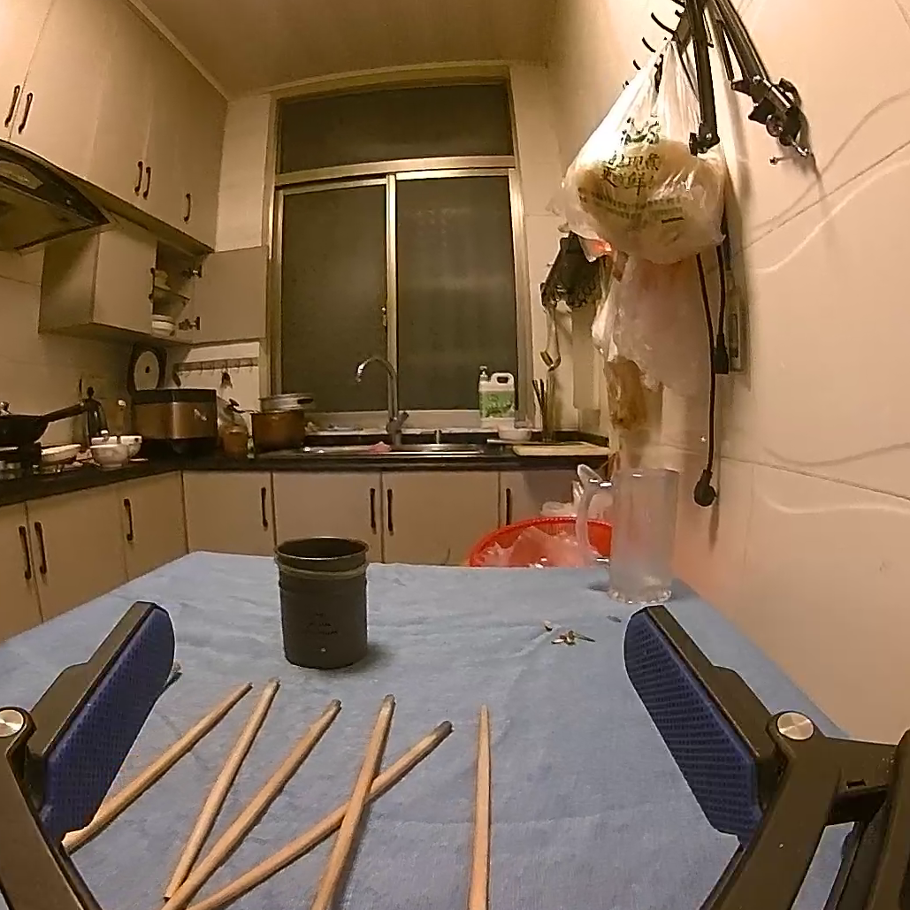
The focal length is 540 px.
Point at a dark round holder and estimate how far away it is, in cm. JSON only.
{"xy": [318, 570], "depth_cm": 42.5}
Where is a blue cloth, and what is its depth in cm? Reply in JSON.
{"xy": [608, 853], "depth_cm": 20.1}
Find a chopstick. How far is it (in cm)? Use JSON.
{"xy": [357, 802], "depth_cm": 25.3}
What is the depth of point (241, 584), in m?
0.653
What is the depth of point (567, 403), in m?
2.075
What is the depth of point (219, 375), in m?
2.335
